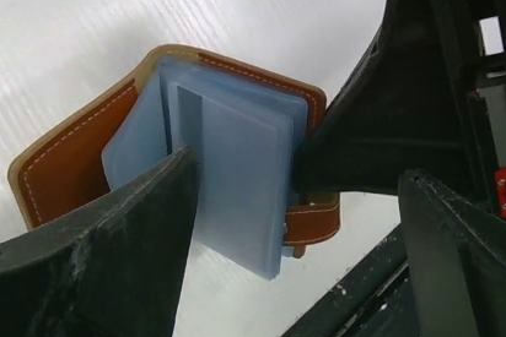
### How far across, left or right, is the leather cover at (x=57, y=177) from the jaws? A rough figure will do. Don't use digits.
left eight centimetres

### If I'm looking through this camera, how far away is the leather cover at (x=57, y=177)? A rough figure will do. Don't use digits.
sixteen centimetres

